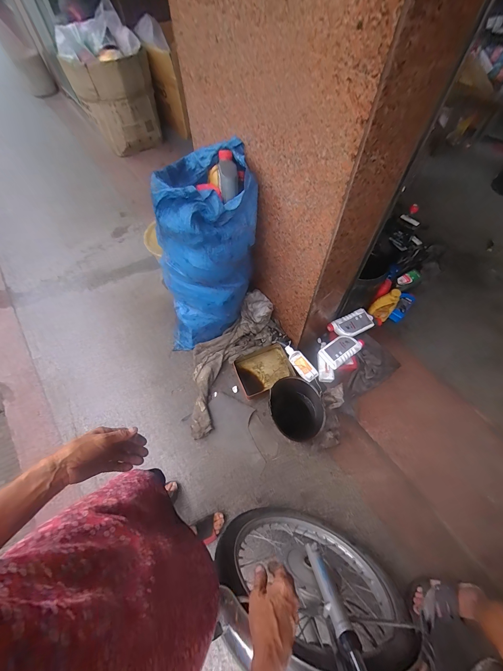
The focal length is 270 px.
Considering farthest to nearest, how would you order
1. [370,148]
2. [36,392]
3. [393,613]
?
[36,392] → [393,613] → [370,148]

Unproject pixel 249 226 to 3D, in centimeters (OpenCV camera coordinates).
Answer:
(-0.6, -39.3, 98.6)

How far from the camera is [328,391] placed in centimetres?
128.1

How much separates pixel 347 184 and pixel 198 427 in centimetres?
111.6

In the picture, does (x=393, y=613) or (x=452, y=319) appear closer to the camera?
(x=393, y=613)

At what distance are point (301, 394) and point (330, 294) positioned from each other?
49.3 centimetres

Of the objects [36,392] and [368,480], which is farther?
[36,392]

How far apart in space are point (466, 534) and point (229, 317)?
1.343 meters

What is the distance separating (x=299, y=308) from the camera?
1167mm

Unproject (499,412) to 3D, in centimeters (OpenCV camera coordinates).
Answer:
(117.5, 37.0, 123.8)

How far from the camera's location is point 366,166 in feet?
2.190

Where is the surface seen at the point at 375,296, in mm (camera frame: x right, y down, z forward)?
(663, -205, 1423)

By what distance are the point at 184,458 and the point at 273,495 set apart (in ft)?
1.412

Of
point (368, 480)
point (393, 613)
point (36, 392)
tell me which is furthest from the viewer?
point (36, 392)

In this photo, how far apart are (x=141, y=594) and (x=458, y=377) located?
5.231ft

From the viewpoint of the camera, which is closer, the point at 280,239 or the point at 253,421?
the point at 280,239

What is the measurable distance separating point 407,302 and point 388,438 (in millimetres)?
763

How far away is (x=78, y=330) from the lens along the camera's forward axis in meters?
1.599

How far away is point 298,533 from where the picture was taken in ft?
3.323

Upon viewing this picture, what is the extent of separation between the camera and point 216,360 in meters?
1.376

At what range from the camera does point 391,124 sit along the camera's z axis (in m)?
0.623

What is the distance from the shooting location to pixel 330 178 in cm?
71.6

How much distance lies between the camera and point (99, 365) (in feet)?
4.863
